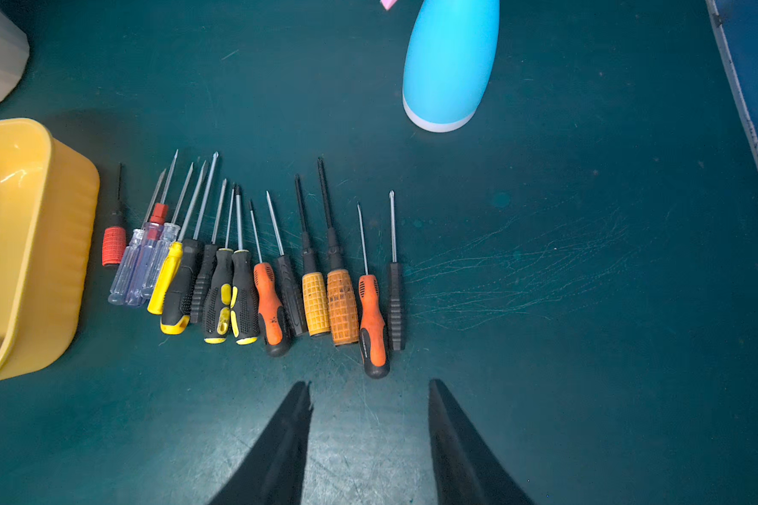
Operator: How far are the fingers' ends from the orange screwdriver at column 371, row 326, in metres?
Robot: about 0.166 m
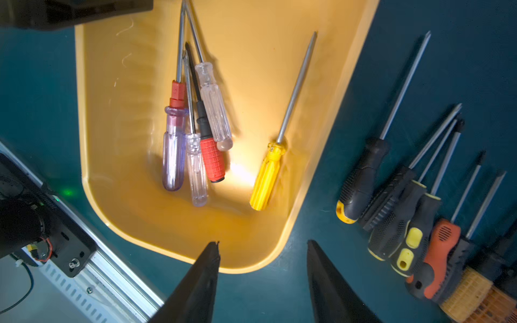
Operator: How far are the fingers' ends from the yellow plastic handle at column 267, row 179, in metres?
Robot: about 0.094 m
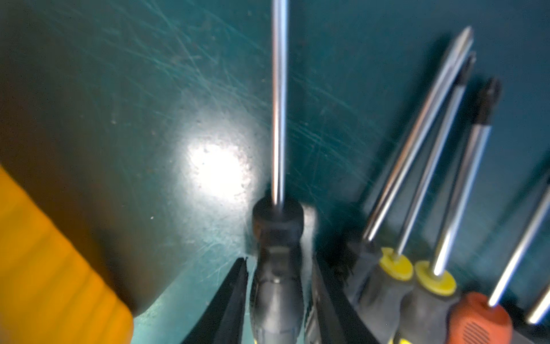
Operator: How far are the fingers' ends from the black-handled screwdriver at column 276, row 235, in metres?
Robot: about 0.033 m
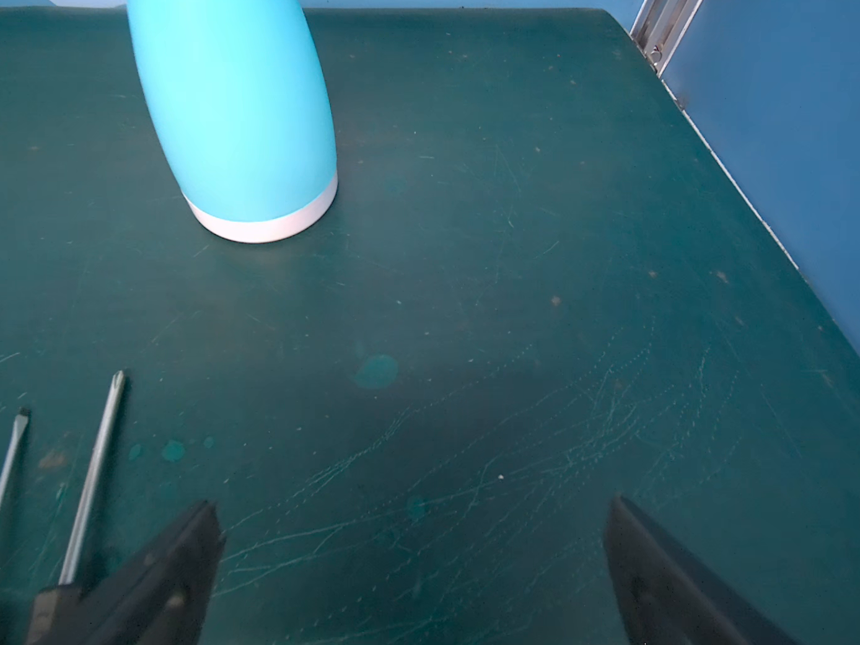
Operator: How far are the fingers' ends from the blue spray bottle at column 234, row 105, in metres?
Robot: about 0.164 m
